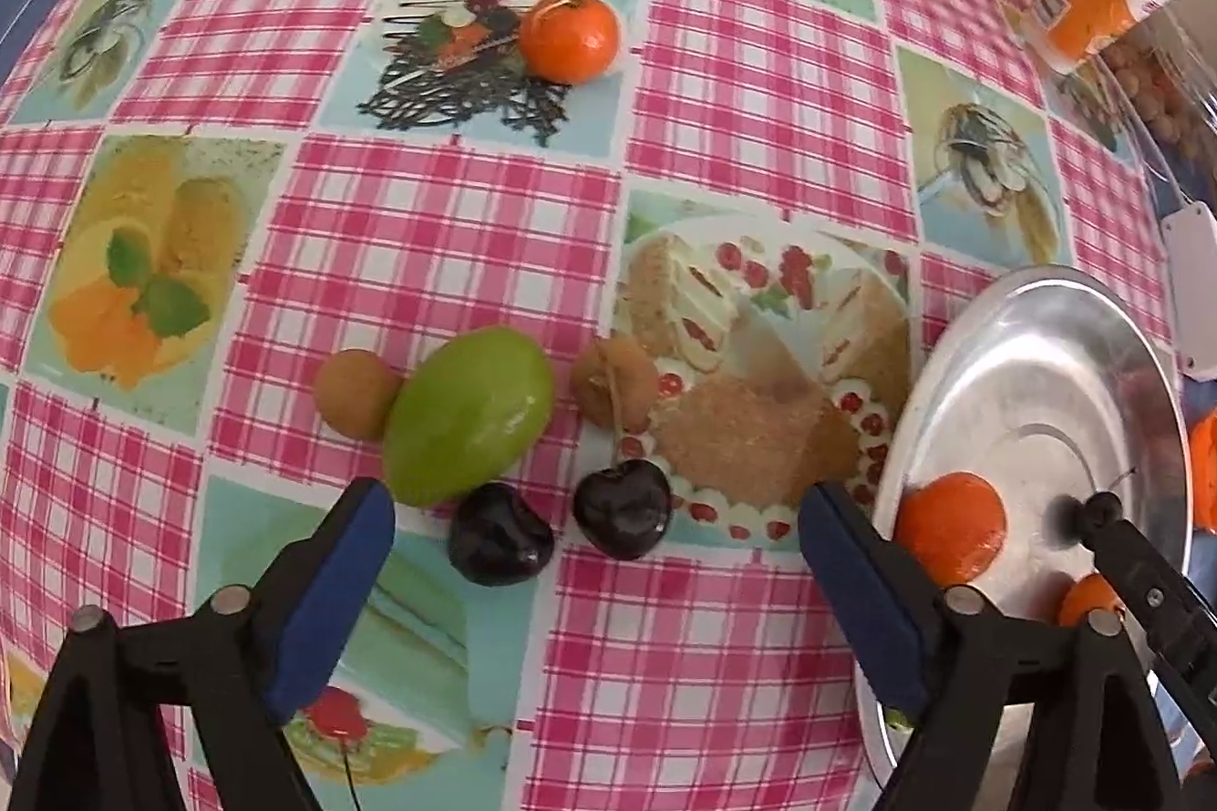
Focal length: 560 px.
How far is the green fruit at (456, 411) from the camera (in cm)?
14.3
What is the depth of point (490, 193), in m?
0.18
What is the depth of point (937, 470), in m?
0.17
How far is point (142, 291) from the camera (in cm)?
16.1
